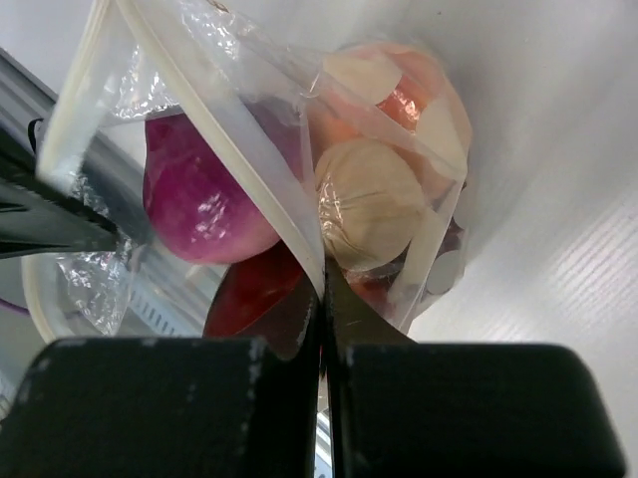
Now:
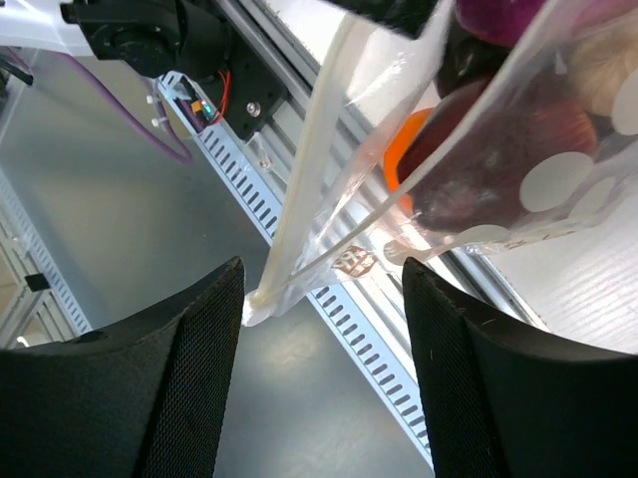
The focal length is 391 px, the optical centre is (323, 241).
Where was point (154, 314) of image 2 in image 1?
on the gripper
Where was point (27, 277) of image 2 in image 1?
out of view
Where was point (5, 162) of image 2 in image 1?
out of view
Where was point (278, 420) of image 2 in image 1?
out of view
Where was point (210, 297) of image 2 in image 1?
on the gripper
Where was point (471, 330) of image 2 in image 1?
on the gripper
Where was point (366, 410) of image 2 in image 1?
out of view
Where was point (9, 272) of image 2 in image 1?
out of view
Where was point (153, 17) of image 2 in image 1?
out of view
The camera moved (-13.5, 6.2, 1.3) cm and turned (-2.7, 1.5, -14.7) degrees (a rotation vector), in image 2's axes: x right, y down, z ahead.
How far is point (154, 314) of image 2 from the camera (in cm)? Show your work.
In image 1: it moves with the camera, so can't triangulate
Estimated depth ~ 8.9 cm
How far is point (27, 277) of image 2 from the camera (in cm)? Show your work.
In image 1: out of view, so can't triangulate
Estimated depth ~ 62.6 cm
